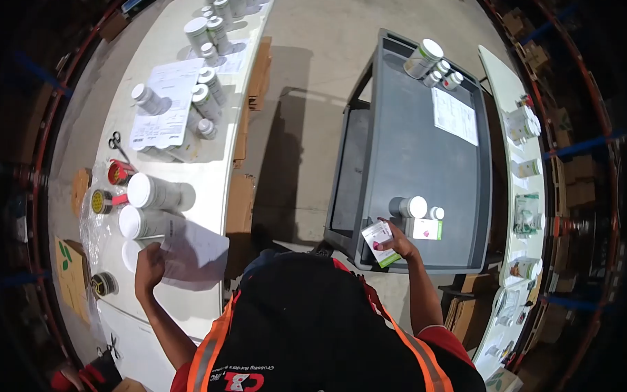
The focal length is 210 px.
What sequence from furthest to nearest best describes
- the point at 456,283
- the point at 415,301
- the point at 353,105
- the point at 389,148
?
the point at 456,283 → the point at 353,105 → the point at 389,148 → the point at 415,301

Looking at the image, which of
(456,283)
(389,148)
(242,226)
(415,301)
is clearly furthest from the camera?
(456,283)

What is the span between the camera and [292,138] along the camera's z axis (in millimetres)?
1409

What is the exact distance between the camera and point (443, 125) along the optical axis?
2.504ft

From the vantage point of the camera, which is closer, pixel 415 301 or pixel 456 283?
pixel 415 301

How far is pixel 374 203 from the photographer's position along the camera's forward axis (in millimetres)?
710

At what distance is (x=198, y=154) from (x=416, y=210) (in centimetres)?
75.3

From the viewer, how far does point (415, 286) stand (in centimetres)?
47.5

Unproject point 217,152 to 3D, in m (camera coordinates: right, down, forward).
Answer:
(-0.328, -0.146, 0.663)

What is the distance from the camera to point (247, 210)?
1008 millimetres

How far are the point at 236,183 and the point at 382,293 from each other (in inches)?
50.64

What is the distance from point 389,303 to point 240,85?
163.8 cm

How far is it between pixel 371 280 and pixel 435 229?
1046mm

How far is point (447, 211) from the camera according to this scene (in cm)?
77.3

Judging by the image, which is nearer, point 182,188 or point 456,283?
point 182,188

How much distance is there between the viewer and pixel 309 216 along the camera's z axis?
1415 millimetres

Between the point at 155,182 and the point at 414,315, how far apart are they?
0.787 meters

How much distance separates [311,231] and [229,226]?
60.9 centimetres

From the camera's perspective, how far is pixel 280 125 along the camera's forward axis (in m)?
1.405

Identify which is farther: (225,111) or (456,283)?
(456,283)

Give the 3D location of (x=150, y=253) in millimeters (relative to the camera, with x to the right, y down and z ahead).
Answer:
(-352, 128, 348)

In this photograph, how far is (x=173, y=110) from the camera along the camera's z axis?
47.1cm

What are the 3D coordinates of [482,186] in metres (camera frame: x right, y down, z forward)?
(0.789, -0.039, 0.760)
